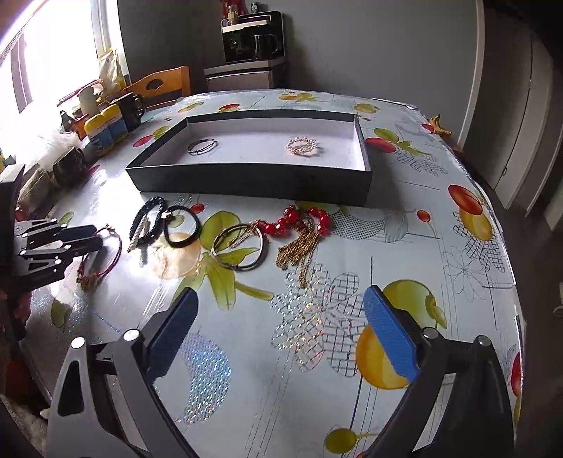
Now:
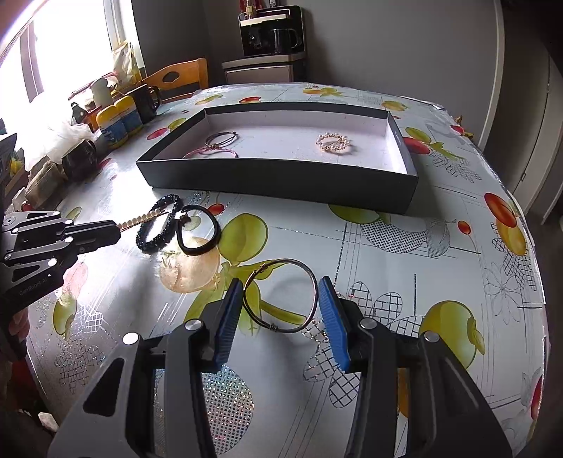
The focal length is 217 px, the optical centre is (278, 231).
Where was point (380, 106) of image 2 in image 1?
[351, 109]
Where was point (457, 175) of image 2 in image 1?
[421, 170]
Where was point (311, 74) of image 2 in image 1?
[291, 78]
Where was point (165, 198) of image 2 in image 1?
[152, 200]
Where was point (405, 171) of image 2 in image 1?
[363, 168]
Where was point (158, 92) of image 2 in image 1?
[142, 99]
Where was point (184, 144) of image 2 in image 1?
[168, 151]
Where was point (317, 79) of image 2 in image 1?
[297, 84]
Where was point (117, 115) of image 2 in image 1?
[104, 124]
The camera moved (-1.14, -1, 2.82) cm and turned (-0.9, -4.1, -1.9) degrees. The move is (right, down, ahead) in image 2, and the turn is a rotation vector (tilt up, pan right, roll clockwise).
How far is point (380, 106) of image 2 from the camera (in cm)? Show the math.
Match in image 1: (351, 109)
Lens distortion: too large to triangulate
Estimated depth ~ 37.5 cm
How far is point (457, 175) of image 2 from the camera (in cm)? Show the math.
Match in image 1: (421, 170)
Lens distortion: too large to triangulate
Estimated depth ~ 20.4 cm
